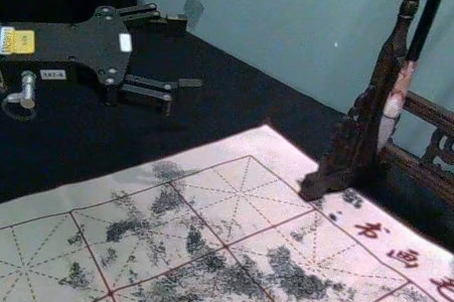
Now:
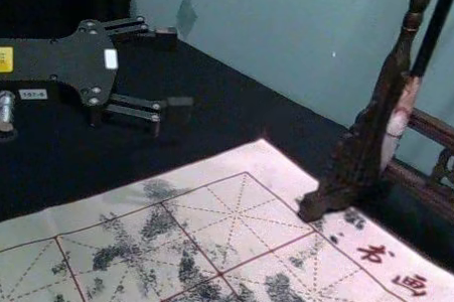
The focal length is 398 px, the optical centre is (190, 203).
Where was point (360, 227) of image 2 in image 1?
[358, 206]
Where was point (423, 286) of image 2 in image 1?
[415, 259]
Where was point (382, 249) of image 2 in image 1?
[378, 226]
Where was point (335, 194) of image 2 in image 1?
[335, 175]
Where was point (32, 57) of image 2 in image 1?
[53, 40]
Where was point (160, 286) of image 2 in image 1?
[169, 256]
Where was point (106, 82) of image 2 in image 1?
[121, 63]
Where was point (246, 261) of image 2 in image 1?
[249, 235]
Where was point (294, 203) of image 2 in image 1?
[295, 184]
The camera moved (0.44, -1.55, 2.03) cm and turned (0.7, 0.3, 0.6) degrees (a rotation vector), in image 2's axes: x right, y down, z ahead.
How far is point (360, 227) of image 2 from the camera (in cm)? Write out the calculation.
Match in image 1: (358, 206)
Lens distortion: small
Corrected for the turn = (358, 206) rotated by (-0.7, -0.3, -0.6) degrees = (356, 209)
Parallax in y = 209 − 227 = -18 px
Pixels from centre = 209 − 203 = 6 px
Depth = (focal length × move down − pixels from centre × move ahead) / parallax = (398 × (-1.55) − 6 × 2.03) / (-18) = (-616.9 − 12.18) / (-18) = -629.08 / (-18) = 34.9 cm
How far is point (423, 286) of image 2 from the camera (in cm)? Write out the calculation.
Match in image 1: (415, 259)
Lens distortion: small
Corrected for the turn = (415, 259) rotated by (-0.7, -0.3, -0.6) degrees = (413, 261)
Parallax in y = 261 − 286 = -25 px
Pixels from centre = 261 − 203 = 58 px
Depth = (focal length × move down − pixels from centre × move ahead) / parallax = (398 × (-1.55) − 58 × 2.03) / (-25) = (-616.9 − 117.74) / (-25) = -734.64 / (-25) = 29.4 cm
